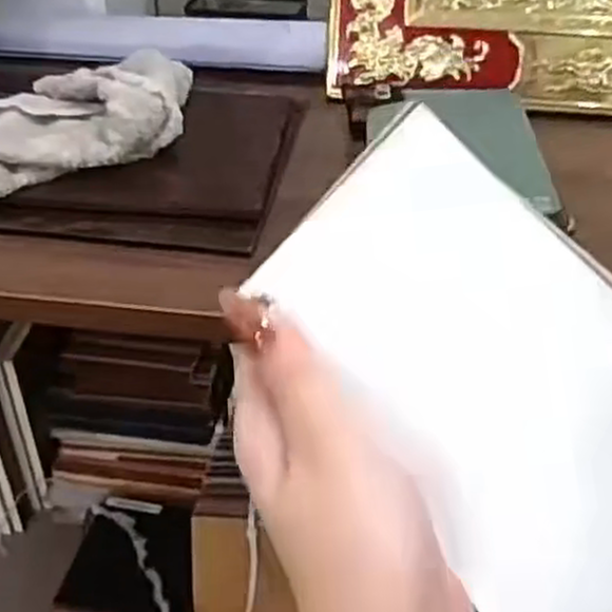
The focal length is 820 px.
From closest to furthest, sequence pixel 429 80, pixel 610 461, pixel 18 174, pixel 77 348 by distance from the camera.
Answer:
pixel 610 461 → pixel 18 174 → pixel 429 80 → pixel 77 348

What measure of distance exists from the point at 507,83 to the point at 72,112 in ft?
0.946

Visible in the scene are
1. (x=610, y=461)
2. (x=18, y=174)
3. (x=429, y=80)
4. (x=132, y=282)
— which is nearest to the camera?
(x=610, y=461)

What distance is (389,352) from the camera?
10.20 inches

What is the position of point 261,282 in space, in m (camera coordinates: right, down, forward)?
(-0.014, -0.008, 0.260)

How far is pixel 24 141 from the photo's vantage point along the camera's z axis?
452mm

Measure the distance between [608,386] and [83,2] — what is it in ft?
1.808

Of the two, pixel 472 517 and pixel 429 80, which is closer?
pixel 472 517

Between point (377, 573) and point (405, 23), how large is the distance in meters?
0.428

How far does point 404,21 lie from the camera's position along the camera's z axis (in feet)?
1.805

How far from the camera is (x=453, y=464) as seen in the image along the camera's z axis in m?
0.252

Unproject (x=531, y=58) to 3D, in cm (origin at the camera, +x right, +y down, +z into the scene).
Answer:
(15.3, -16.8, 54.5)

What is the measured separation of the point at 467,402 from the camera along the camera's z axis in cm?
25.5

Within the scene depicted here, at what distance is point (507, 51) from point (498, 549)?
1.298 ft

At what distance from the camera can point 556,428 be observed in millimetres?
247

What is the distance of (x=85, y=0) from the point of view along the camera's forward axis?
2.115ft

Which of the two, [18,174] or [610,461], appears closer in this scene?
[610,461]

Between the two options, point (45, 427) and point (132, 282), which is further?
point (45, 427)

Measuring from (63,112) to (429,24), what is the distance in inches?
9.83

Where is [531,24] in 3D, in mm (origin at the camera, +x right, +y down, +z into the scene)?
(152, -190, 540)

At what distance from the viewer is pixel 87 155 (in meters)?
0.456

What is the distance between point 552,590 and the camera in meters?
0.240
